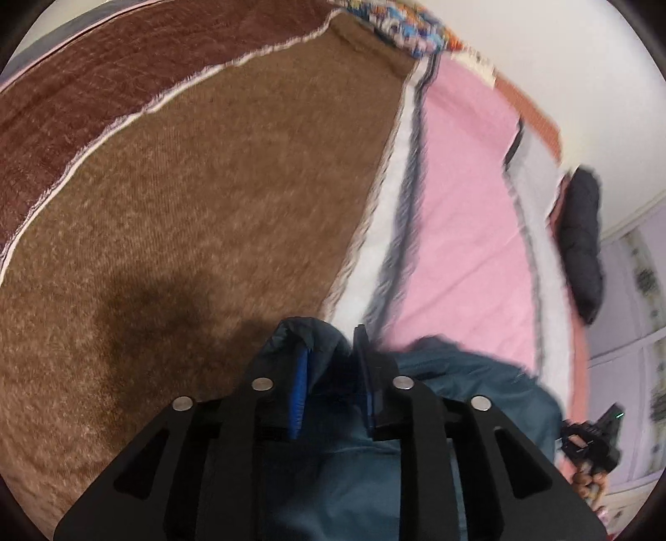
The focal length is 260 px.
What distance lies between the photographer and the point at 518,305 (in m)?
0.347

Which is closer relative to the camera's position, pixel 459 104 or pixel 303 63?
pixel 303 63

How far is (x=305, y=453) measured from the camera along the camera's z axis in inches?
5.17

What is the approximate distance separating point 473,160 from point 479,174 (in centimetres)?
4.7

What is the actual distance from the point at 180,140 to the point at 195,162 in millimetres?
36

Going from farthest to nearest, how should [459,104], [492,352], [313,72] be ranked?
[459,104]
[313,72]
[492,352]

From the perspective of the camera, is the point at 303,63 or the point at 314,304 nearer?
the point at 314,304

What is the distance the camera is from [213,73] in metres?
0.244

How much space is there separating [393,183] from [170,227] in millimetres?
249

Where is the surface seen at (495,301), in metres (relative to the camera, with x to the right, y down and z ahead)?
(0.239, 0.040, 0.309)

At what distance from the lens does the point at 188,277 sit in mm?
161

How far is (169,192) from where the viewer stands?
6.79 inches

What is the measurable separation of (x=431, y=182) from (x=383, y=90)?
0.881ft

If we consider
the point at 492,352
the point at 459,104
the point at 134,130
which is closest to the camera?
the point at 134,130

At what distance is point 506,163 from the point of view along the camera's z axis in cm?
66.4

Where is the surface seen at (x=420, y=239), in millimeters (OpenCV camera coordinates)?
(105, -39, 277)

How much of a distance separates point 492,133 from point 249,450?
94.9 cm

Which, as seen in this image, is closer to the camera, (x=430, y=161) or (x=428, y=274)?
(x=428, y=274)

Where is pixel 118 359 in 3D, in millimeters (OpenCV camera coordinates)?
(-136, 56, 119)

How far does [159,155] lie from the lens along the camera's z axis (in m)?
0.177

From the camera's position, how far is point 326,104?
1.027 feet

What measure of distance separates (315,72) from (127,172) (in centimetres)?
36.0

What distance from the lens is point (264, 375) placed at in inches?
2.97
